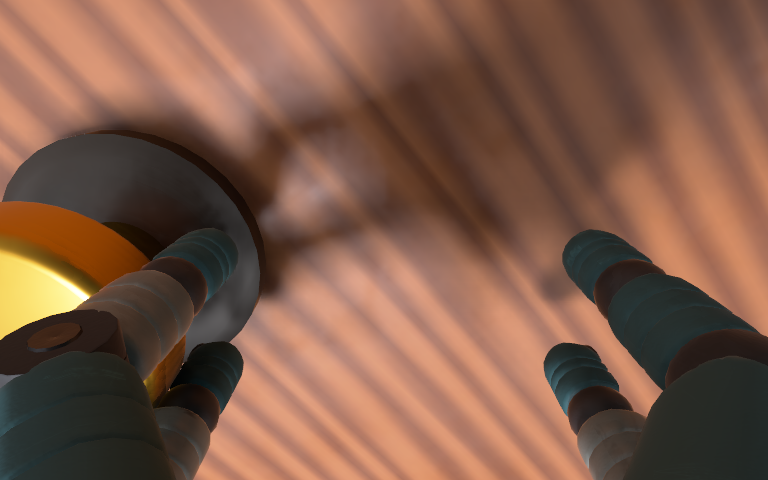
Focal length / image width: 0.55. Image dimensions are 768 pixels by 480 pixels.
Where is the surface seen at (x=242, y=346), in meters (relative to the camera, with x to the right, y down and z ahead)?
(-0.056, 0.043, 0.172)

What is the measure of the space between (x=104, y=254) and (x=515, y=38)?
12.4 centimetres

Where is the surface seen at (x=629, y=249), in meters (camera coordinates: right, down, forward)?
(0.059, 0.002, 0.103)

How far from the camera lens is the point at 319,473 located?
0.199 m

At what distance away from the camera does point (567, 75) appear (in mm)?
131

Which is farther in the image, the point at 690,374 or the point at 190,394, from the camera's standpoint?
the point at 190,394

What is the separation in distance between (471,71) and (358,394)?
13.2 centimetres

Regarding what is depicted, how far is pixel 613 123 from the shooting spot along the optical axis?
0.448 feet

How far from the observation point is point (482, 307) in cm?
16.3

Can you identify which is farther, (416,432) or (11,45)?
(416,432)

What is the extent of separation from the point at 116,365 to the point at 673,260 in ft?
0.560

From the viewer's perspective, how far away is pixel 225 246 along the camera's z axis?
11.4 cm

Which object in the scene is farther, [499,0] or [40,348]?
[499,0]

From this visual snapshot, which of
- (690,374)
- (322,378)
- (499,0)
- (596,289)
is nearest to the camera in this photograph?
(690,374)

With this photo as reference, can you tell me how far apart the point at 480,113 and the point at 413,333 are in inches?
3.36

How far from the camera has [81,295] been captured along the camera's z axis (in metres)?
0.090

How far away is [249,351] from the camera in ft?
0.566

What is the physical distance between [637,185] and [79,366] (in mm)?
157

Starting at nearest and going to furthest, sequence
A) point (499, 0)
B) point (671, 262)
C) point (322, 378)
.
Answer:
point (499, 0) < point (671, 262) < point (322, 378)

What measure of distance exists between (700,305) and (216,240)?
0.353ft

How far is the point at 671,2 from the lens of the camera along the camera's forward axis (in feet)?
0.404

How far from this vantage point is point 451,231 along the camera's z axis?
15.1 cm

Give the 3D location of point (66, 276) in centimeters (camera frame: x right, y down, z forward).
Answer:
(-6.6, 0.8, 8.9)
